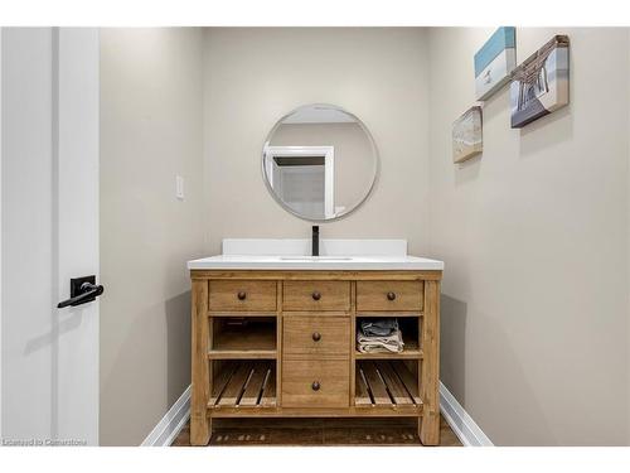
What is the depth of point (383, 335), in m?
1.440
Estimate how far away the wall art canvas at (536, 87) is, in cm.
97.1
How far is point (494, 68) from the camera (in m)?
1.218
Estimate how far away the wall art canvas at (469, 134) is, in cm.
145.2
